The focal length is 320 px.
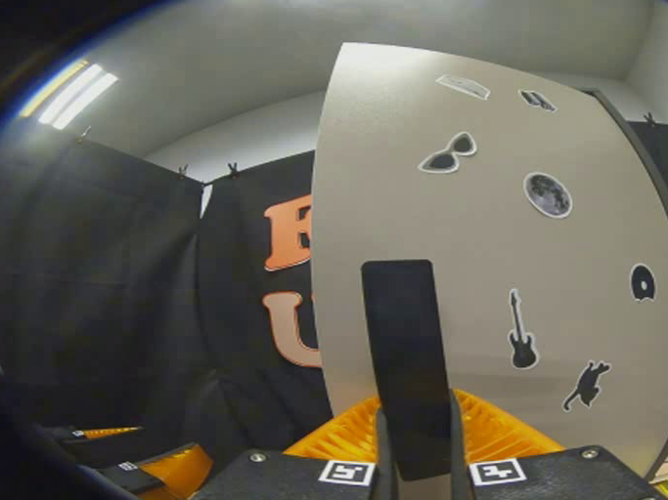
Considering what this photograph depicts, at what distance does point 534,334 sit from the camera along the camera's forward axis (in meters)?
0.148

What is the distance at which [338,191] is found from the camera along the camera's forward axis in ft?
0.592

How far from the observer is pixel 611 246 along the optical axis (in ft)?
0.515

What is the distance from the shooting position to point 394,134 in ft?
0.639

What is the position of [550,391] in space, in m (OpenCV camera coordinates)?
(0.124, 0.097, 0.134)

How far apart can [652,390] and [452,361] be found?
0.175 meters

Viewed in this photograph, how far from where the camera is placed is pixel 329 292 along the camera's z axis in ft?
0.524

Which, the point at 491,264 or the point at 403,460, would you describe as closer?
the point at 403,460

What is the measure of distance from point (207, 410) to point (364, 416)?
87.1 centimetres

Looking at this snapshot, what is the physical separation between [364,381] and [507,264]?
11.4cm

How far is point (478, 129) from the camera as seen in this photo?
0.198 m

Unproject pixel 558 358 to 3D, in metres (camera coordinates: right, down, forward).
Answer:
(0.132, 0.075, 0.140)

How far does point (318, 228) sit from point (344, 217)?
1.6 cm

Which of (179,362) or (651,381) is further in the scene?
(179,362)

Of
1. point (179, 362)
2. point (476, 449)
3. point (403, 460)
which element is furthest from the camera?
point (179, 362)

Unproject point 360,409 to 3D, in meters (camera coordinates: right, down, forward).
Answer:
(0.008, 0.079, 0.121)

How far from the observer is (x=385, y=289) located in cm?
13.1

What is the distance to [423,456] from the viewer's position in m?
0.108

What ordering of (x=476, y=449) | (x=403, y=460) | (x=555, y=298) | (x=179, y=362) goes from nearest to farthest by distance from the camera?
1. (x=476, y=449)
2. (x=403, y=460)
3. (x=555, y=298)
4. (x=179, y=362)

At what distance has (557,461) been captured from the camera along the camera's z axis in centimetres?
4.6

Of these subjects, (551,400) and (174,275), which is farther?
(174,275)

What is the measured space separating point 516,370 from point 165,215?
44.46 inches

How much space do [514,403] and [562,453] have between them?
0.340ft
